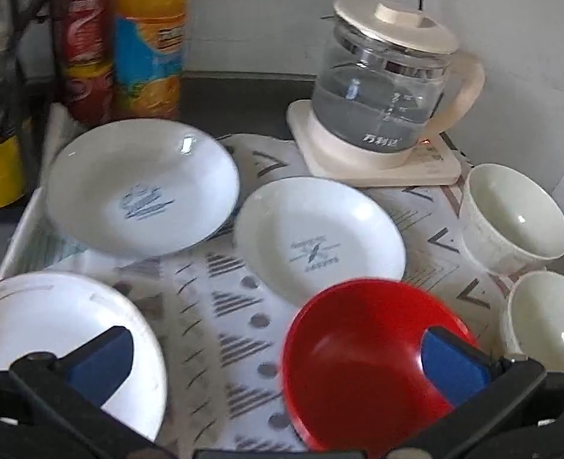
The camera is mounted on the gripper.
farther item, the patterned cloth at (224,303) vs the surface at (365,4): the surface at (365,4)
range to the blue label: 43.3 centimetres
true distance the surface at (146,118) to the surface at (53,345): 28.3 centimetres
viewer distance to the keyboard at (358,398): not in the image
